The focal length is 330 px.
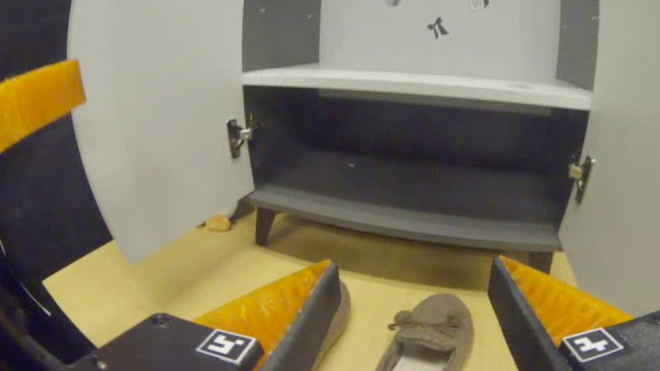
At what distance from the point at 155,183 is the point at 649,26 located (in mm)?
515

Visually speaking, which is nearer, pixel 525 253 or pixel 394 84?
pixel 394 84

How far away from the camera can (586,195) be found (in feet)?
0.84

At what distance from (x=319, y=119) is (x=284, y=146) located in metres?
0.15

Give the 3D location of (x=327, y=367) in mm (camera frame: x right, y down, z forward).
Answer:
(-20, 254, 335)

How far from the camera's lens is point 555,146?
42.6 cm

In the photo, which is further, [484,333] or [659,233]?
[484,333]

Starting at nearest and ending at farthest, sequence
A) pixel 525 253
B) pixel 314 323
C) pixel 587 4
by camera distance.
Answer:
1. pixel 314 323
2. pixel 587 4
3. pixel 525 253

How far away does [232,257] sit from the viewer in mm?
545

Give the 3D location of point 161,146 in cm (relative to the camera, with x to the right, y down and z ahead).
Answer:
(-20.6, -4.2, 34.6)

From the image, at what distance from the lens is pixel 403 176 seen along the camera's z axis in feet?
1.78

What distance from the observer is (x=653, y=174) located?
0.14 meters

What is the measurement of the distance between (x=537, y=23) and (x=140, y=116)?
64.6cm

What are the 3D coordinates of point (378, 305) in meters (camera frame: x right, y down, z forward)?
(0.059, 0.196, 0.426)

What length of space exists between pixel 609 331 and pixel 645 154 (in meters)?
0.19

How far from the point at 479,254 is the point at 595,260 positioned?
10.95 inches

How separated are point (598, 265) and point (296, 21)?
0.63m

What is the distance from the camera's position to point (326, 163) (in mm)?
617

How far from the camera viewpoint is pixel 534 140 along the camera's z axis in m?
0.52

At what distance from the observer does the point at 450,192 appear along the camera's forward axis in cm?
47.6

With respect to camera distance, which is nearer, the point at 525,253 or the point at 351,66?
the point at 525,253

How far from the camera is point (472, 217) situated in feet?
1.33

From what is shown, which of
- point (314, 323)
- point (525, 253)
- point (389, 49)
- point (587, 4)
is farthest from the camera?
point (389, 49)
